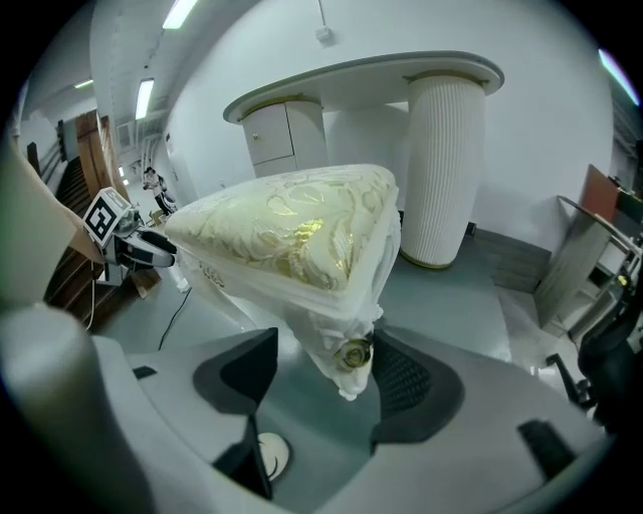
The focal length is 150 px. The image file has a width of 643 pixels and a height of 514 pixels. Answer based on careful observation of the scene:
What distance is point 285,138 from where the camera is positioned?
0.543m

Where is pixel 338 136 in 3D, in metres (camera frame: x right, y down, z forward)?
(0.067, -0.512, 0.546)

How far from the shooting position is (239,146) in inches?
50.35

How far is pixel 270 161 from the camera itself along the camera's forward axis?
60.2cm

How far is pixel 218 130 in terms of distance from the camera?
1.249 meters

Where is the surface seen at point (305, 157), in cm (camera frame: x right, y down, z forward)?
(-7.5, -45.2, 62.0)

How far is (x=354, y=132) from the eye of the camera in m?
0.529

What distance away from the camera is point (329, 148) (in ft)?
1.937

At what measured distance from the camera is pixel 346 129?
1.711 feet

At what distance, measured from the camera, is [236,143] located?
1.269 meters

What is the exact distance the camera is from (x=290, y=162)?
0.610 meters

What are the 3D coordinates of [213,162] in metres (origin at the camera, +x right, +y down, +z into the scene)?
(-1.462, -1.263, 1.587)

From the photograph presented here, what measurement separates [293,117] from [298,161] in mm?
192
